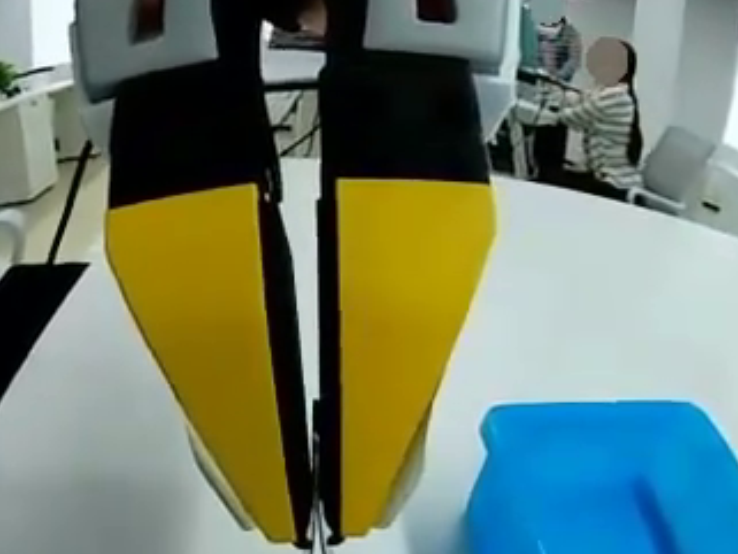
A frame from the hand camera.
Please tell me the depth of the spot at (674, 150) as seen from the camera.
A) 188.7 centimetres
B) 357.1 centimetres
A) 188.7 centimetres
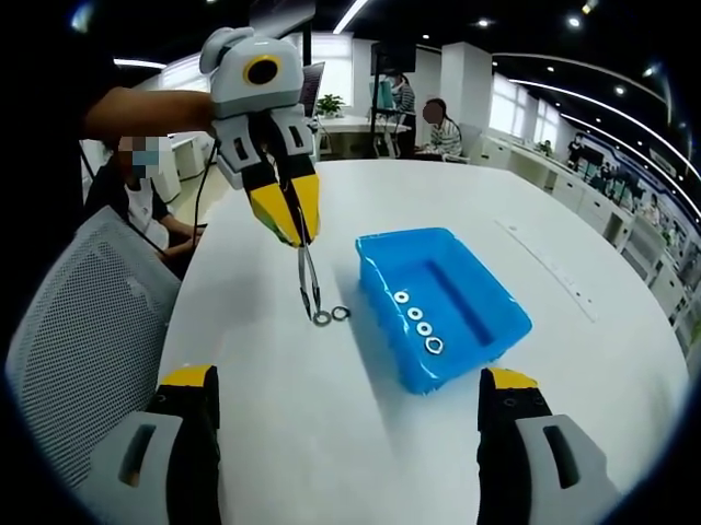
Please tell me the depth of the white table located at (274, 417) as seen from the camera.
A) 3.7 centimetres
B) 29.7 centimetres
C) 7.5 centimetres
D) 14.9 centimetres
D) 14.9 centimetres
